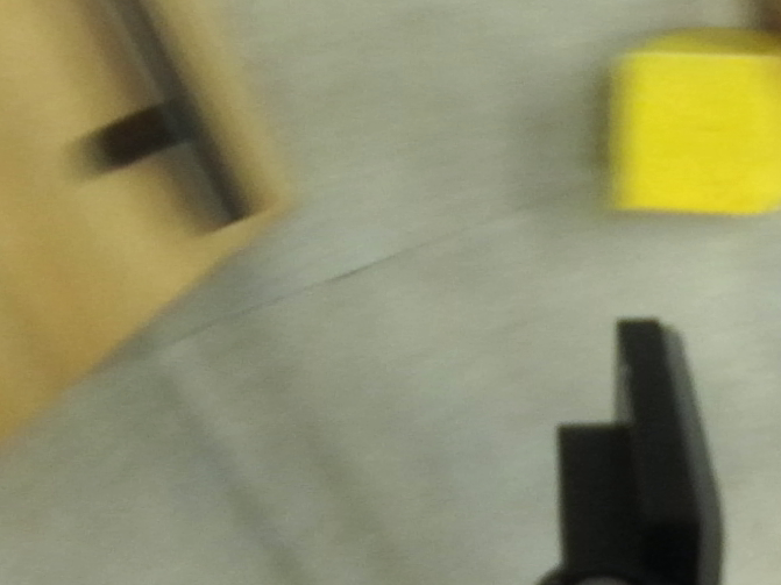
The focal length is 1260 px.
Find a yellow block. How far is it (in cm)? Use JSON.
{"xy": [712, 87], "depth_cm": 30.4}
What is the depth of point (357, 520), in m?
0.428
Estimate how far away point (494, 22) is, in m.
0.341
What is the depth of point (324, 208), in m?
0.378
